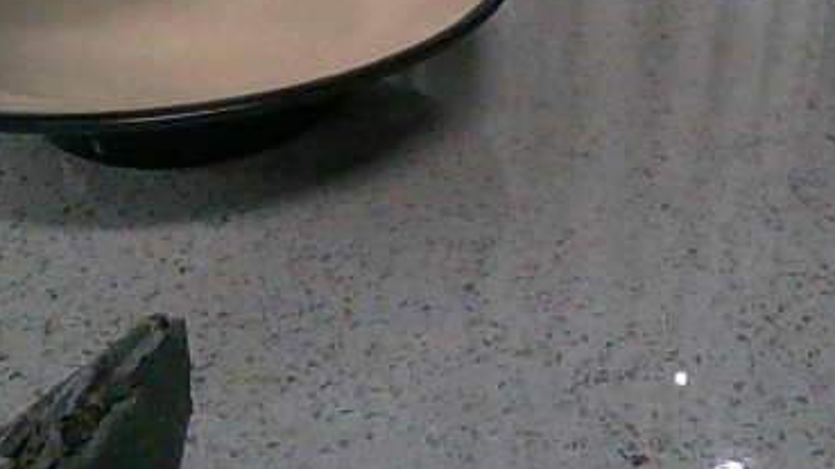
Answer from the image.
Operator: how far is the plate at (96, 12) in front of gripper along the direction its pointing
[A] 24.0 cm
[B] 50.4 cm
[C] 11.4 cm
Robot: A
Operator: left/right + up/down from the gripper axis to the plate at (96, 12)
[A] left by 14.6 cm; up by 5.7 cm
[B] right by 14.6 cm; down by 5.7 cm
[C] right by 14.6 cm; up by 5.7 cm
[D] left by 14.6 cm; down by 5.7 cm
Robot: D
